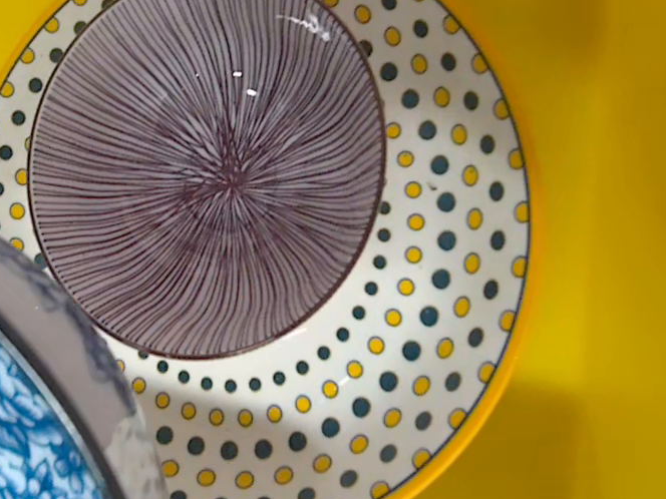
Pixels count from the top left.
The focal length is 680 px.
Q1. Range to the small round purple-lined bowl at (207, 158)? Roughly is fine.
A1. About 22 cm.

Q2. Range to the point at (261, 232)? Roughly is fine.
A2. About 22 cm.

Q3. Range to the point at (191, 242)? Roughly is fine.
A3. About 22 cm.

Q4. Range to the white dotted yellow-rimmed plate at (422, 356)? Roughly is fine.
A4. About 24 cm.

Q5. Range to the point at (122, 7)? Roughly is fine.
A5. About 21 cm.

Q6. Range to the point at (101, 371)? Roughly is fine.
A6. About 8 cm.

